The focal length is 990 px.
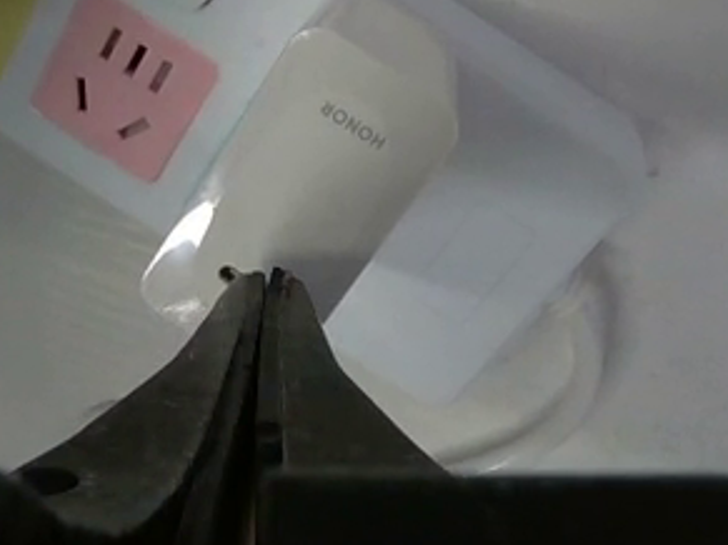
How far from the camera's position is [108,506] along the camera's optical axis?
0.221 feet

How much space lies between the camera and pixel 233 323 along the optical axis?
0.392ft

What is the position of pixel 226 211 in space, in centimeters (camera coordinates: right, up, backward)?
(-2.1, 0.9, -14.8)

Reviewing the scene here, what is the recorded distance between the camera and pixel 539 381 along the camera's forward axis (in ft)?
0.85

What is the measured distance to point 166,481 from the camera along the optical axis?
7.5 cm

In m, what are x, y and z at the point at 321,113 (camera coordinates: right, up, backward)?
(-0.006, 0.023, -0.141)

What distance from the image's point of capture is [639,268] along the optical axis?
0.24m

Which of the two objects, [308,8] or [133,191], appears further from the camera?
[133,191]

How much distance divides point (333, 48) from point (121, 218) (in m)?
0.13

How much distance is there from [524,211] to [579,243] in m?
0.01

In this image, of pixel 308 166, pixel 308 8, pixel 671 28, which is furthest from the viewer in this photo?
pixel 671 28

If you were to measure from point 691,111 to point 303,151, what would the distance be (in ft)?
0.37

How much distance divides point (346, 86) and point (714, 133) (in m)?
0.11

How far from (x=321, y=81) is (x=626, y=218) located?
0.12m

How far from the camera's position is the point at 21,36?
7.98 inches

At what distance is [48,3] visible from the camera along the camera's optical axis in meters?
0.20

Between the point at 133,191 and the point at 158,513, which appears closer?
the point at 158,513

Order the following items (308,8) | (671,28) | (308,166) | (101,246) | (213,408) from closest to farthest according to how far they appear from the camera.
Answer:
(213,408) < (308,166) < (308,8) < (671,28) < (101,246)

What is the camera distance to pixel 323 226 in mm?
147

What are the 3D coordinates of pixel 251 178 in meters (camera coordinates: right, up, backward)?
(-0.017, 0.014, -0.146)

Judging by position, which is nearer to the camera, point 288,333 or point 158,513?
point 158,513

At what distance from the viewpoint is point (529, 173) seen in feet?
0.69

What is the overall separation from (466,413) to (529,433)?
1.7 cm
